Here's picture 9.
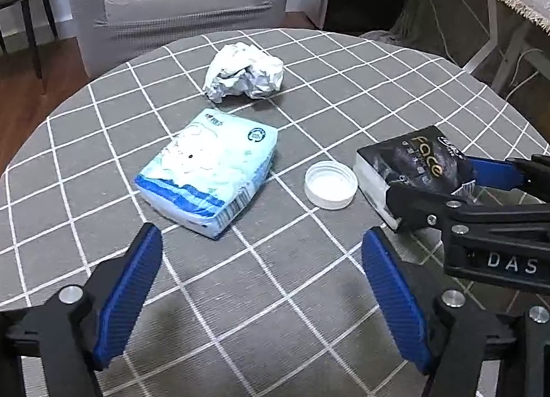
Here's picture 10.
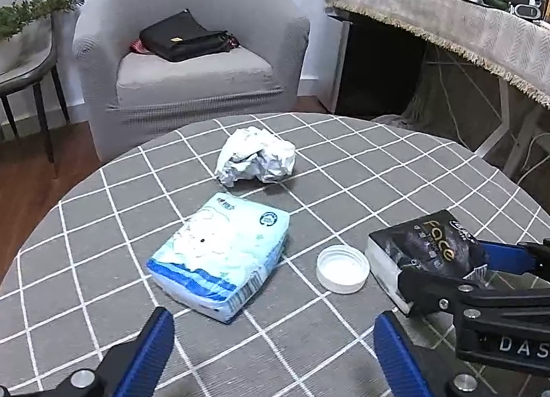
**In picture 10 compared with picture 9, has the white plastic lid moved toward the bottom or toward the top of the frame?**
toward the bottom

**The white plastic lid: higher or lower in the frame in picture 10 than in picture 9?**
lower

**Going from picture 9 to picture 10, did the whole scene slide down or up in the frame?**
down

